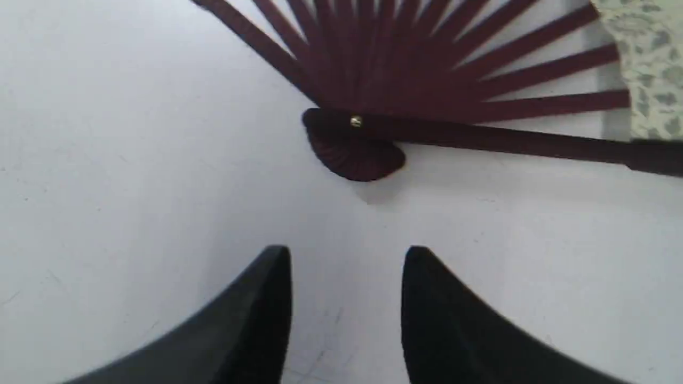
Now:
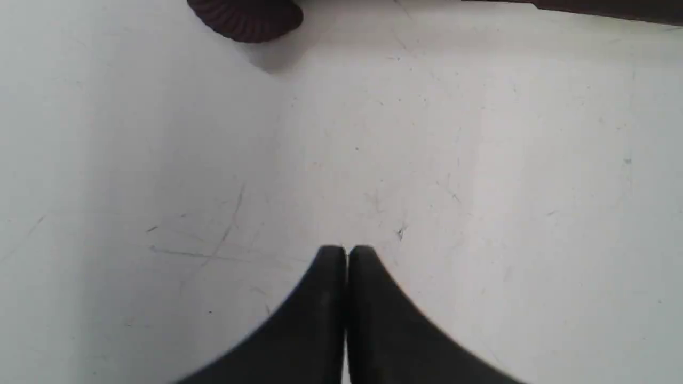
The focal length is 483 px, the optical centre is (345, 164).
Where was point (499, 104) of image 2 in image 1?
[592, 251]
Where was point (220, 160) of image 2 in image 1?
[322, 282]
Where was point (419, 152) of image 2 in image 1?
[512, 290]
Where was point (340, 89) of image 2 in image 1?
[436, 225]
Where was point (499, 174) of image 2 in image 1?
[594, 320]
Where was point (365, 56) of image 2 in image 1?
[462, 197]
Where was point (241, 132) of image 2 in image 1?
[343, 257]
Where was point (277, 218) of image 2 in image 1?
[370, 343]
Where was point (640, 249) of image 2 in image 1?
out of view
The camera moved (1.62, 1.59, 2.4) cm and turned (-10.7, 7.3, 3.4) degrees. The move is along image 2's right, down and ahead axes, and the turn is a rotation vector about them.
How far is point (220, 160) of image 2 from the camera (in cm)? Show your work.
Same point in image 1: (322, 282)
Lens distortion: small
Corrected for the turn = (322, 282) rotated by (10.7, -7.3, -3.4) degrees = (265, 193)
Disparity in x = 265 - 220 = 45 px
Pixels from centre = 265 - 345 = -80 px
Depth = (focal length × move right - pixels from centre × move ahead) / disparity = (483 × 1.62 - (-80) × 2.4) / 45 = (782.46 - (-192)) / 45 = 974.46 / 45 = 21.7 cm
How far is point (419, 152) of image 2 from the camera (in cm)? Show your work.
Same point in image 1: (512, 290)
Lens distortion: small
Corrected for the turn = (512, 290) rotated by (10.7, -7.3, -3.4) degrees = (446, 187)
Disparity in y = 187 - 152 = 35 px
Pixels from centre = 187 - 164 = 23 px
Depth = (focal length × move down - pixels from centre × move ahead) / disparity = (483 × 1.59 - 23 × 2.4) / 35 = (767.97 - 55.2) / 35 = 712.77 / 35 = 20.4 cm
